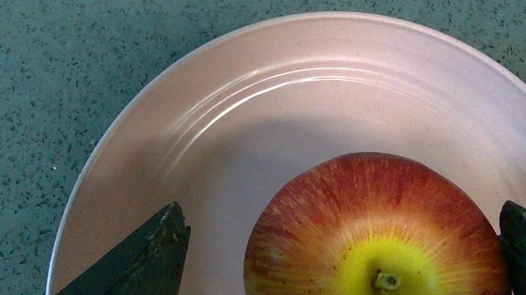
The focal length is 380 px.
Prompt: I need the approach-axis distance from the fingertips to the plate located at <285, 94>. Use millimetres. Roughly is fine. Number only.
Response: 80

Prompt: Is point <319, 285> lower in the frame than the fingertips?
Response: Yes

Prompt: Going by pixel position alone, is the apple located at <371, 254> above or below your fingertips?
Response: Below

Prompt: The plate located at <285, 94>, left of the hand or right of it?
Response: left

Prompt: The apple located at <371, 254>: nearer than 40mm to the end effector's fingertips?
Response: Yes

